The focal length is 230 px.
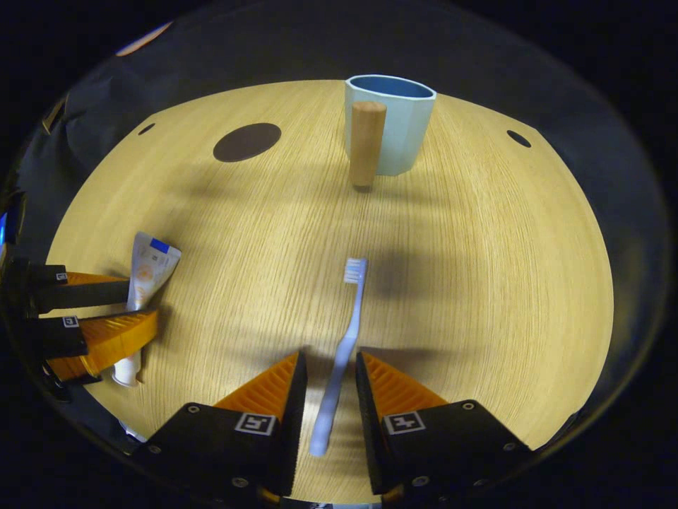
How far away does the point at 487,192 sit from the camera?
0.697 ft

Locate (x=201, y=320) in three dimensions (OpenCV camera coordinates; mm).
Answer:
(-113, 61, 155)

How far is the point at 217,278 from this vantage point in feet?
0.561

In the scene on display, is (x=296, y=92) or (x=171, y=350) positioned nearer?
(x=171, y=350)

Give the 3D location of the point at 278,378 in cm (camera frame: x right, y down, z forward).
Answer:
(-3.2, 7.7, 10.4)

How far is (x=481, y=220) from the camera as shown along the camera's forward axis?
0.639 ft

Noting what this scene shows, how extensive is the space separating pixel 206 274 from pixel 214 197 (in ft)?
0.328

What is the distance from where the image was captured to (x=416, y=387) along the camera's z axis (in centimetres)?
9.2

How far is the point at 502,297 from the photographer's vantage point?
16.0 centimetres

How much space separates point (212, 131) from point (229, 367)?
0.390 metres

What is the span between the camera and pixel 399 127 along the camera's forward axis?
154mm

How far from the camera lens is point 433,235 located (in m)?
0.186

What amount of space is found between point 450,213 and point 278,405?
21.7 cm

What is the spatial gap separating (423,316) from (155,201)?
33.9cm

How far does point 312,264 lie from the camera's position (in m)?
0.176

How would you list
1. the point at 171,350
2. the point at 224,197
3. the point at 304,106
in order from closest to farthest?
the point at 171,350, the point at 224,197, the point at 304,106

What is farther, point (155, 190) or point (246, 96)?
point (246, 96)
